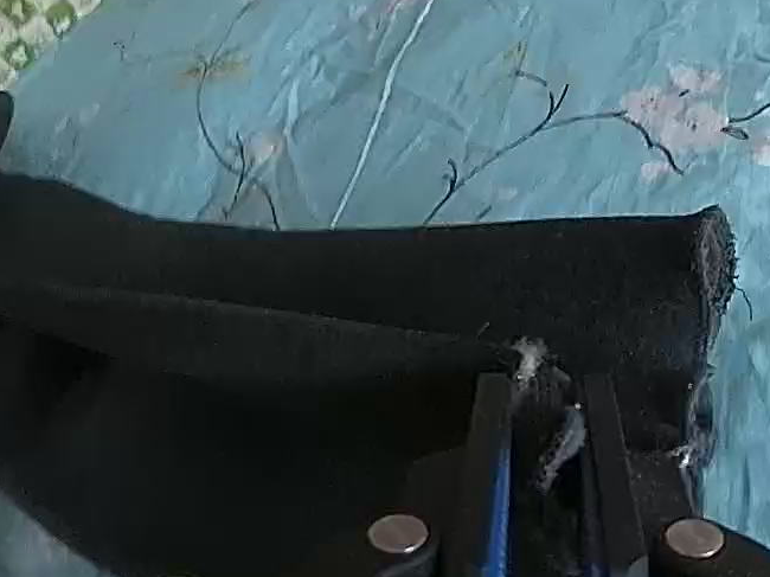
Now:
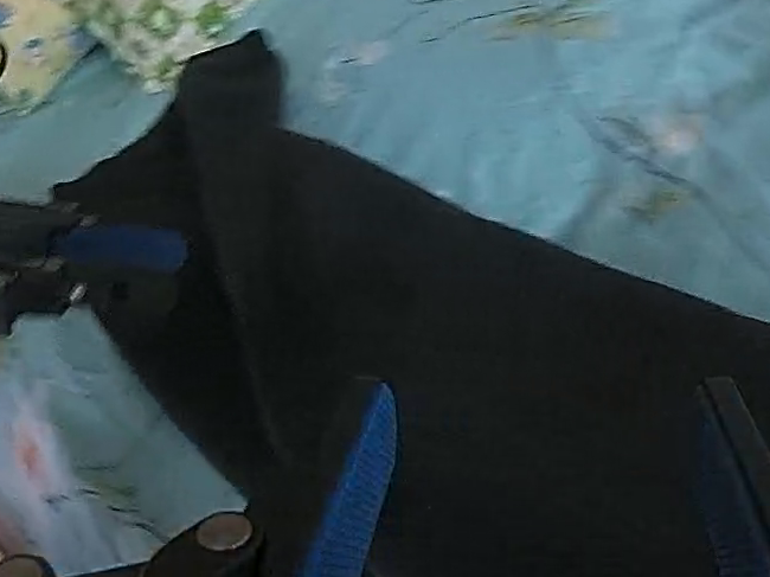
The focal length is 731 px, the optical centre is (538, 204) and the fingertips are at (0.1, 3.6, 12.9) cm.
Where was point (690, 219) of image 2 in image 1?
[253, 208]
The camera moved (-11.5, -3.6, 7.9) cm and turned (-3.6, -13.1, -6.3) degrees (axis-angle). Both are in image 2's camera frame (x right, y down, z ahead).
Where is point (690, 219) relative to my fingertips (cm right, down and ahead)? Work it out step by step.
In image 1: (253, 208)
Lens distortion: too large to triangulate
Estimated depth ≈ 27.4 cm
Right of the camera = (x − centre x) × depth / focal length = (690 − 538) × 27.4 / 731 = 5.7 cm
Down from the camera = (y − centre y) × depth / focal length = (219 − 204) × 27.4 / 731 = 0.6 cm
Offset = (right, down, depth) − fingertips = (5.7, 0.6, 27.4) − (0.1, 3.6, 12.9) = (5.6, -3.0, 14.5) cm
Between the fingers? no
